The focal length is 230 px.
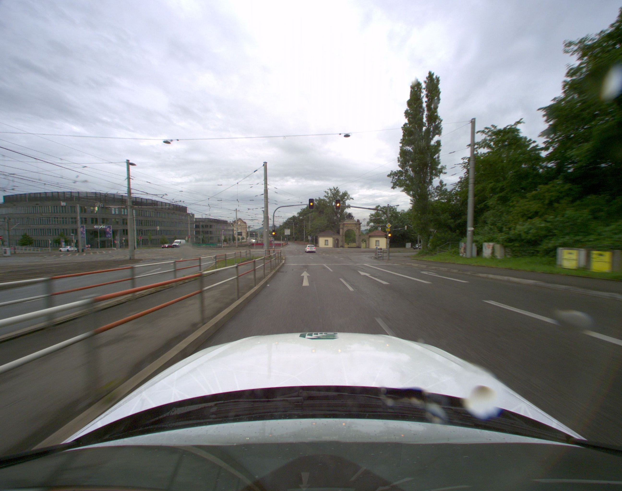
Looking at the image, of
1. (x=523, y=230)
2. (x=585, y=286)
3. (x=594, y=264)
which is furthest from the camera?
(x=523, y=230)

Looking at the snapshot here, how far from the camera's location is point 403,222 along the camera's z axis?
7091 centimetres

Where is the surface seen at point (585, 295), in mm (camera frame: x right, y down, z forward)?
(7756, 1473, 6693)

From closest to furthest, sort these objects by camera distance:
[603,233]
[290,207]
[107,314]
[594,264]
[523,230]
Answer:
[107,314], [594,264], [603,233], [523,230], [290,207]

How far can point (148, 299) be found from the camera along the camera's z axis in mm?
6704

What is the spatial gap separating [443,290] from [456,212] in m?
27.4

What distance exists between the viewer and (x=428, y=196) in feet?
91.8

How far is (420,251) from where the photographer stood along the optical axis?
95.7 feet

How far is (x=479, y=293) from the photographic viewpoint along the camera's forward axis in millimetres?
7300

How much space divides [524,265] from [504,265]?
860 millimetres

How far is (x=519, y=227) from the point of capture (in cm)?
1453

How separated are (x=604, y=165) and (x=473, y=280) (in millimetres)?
17458

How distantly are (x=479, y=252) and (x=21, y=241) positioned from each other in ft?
391

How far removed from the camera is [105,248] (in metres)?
79.6

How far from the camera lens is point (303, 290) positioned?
841 cm

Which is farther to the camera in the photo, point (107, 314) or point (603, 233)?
point (603, 233)

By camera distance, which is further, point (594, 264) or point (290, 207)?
point (290, 207)

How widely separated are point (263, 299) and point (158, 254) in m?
43.3

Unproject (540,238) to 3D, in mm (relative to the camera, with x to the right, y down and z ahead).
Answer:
(12934, -310, 13399)

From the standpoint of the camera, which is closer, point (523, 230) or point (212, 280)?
point (212, 280)

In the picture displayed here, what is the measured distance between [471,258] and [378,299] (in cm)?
1567

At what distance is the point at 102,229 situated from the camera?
78.5 m

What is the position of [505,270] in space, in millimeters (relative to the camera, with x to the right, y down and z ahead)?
(9850, 1353, 12020)
